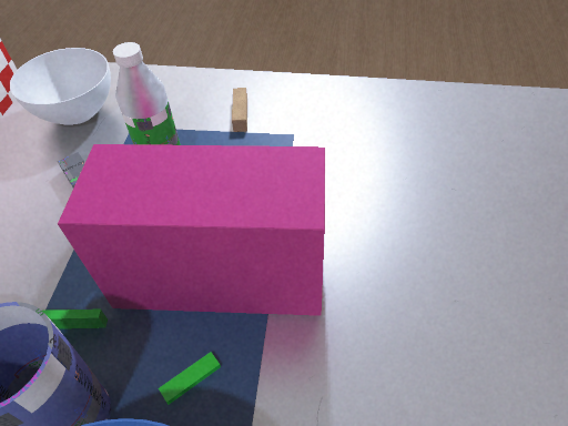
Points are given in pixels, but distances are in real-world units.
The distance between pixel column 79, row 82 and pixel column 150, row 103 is 11.5 in.
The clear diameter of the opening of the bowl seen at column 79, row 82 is 5.5 in.
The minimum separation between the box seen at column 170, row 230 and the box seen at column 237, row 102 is 7.8 in.
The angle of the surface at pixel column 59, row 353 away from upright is 1°.
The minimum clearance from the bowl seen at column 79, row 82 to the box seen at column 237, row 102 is 7.3 in.
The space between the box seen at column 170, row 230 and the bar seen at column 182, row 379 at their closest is 1.9 in.
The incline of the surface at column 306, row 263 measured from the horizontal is 90°.
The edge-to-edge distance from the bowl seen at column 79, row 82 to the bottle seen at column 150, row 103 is 4.1 in.
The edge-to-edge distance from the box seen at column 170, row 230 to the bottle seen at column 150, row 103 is 3.6 in.
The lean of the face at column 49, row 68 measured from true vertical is 17°.
